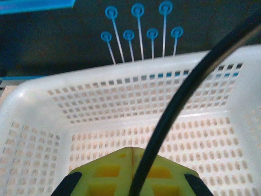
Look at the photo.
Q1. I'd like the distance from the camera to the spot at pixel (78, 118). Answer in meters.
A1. The spot at pixel (78, 118) sits about 0.255 meters away.

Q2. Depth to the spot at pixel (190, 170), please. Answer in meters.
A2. Its depth is about 0.065 meters.

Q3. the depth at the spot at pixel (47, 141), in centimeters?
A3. I'd say 23.0 centimeters.

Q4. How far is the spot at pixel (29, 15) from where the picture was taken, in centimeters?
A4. Close to 23.3 centimeters.

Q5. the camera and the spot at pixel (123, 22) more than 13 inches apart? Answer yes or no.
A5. No.

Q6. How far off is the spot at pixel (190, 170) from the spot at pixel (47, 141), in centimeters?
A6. My estimate is 22.3 centimeters.

